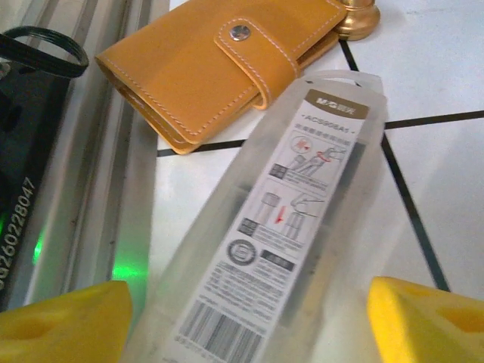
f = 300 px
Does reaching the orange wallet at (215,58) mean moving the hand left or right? left
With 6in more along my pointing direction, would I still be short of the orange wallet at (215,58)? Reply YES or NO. NO
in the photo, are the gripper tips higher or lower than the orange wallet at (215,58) lower
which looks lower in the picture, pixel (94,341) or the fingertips pixel (94,341)
